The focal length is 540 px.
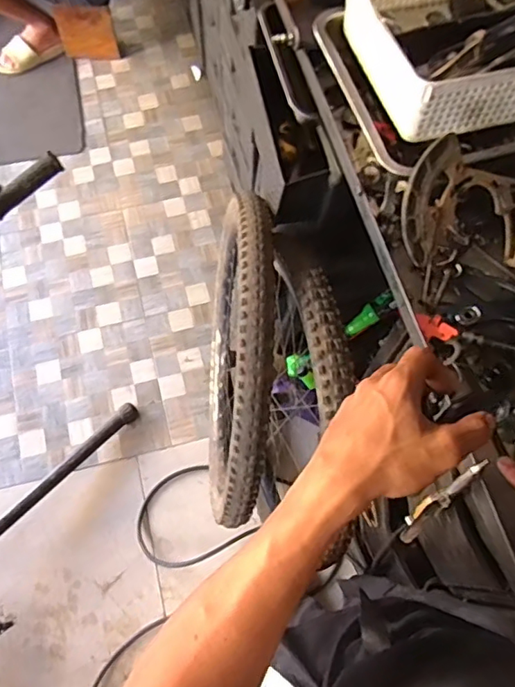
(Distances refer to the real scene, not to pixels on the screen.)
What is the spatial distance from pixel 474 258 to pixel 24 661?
1310mm

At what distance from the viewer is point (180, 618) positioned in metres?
0.354

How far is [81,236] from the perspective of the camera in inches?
66.54

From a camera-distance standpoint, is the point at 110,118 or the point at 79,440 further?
the point at 110,118

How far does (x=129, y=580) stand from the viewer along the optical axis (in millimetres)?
1303

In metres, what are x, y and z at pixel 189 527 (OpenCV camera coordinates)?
(-0.174, 0.472, 1.356)

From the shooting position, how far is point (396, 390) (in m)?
0.382

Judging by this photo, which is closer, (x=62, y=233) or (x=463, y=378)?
(x=463, y=378)

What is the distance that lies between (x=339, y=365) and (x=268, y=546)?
496mm

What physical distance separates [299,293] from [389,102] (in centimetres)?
32.2

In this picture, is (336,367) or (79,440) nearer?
(336,367)

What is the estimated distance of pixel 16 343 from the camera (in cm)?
154.9

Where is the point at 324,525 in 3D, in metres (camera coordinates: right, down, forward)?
(0.043, 0.120, 0.349)

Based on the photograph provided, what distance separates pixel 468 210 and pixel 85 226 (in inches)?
51.78

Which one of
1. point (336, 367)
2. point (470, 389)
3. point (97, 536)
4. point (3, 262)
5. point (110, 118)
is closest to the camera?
point (470, 389)

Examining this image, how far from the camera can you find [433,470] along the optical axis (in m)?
0.361

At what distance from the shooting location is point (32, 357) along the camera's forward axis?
1531mm

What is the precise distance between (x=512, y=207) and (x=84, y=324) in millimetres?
1229

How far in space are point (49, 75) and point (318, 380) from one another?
170.5 centimetres

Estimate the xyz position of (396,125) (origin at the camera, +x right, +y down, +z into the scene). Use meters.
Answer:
(0.165, -0.259, 0.652)

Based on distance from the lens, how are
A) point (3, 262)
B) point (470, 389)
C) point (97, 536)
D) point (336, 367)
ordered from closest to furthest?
1. point (470, 389)
2. point (336, 367)
3. point (97, 536)
4. point (3, 262)

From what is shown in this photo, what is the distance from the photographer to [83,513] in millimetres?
1372

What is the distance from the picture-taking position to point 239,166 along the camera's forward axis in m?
1.551
